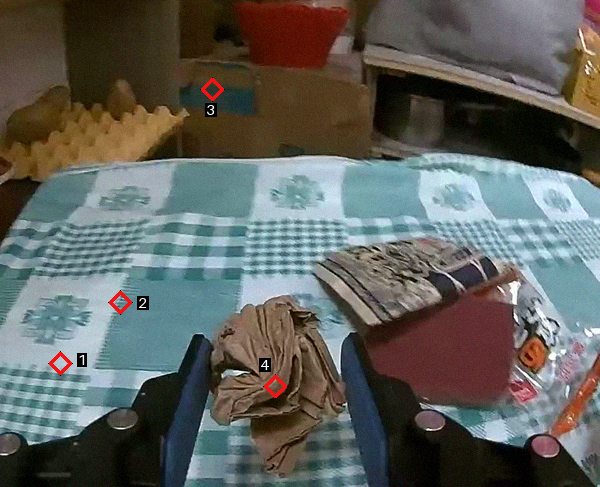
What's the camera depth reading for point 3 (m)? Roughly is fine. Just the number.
0.69
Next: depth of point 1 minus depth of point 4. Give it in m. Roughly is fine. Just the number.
0.08
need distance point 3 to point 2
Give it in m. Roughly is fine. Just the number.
0.56
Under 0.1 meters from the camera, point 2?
no
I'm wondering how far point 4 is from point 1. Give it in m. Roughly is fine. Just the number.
0.16
